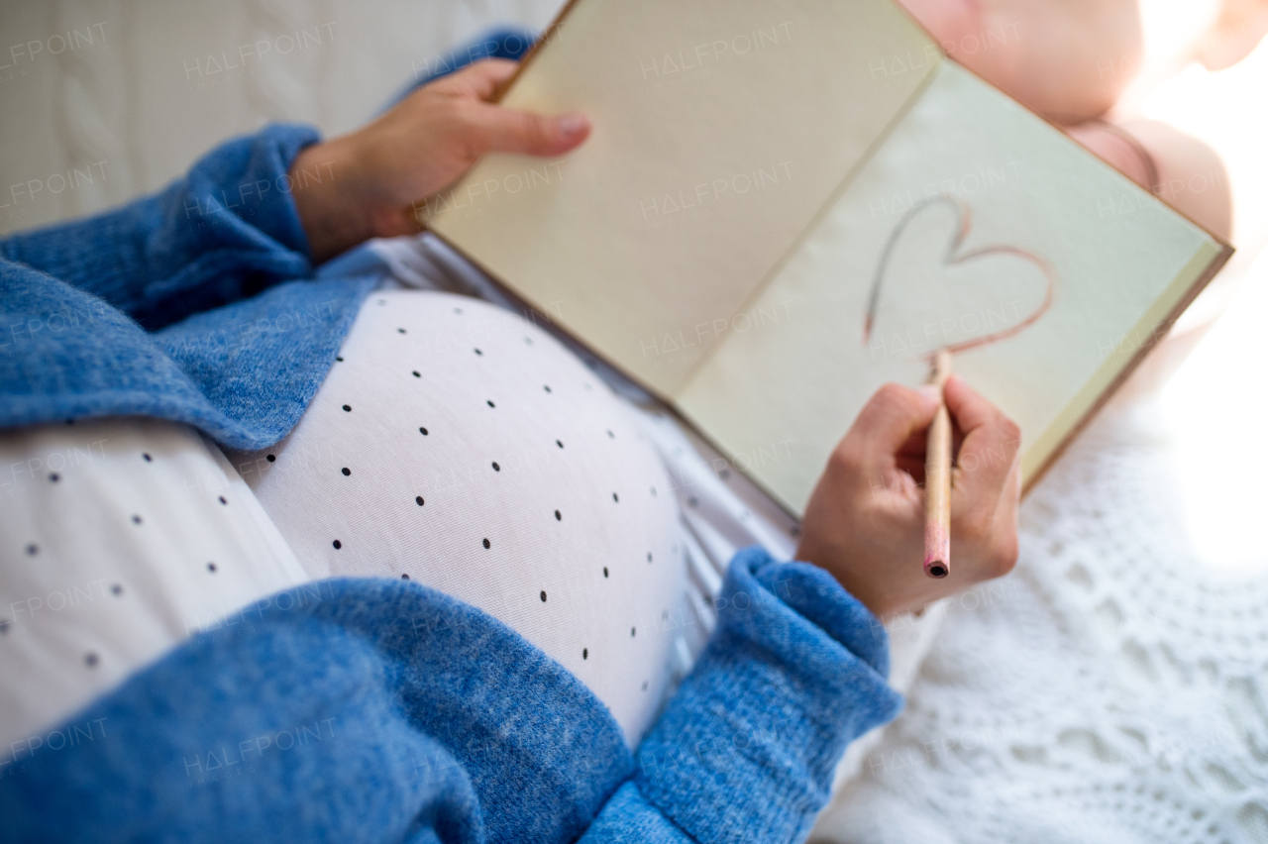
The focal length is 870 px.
Find the distance between the white polka dot top and the camera.
approx. 35.7 cm
How long do you think the notebook page at (949, 286) is?
approx. 25.5 cm
need width of the pencil at (937, 480)
approx. 1.0 cm
More than 11 cm wide: is that true of the notebook page at (949, 286)?
yes
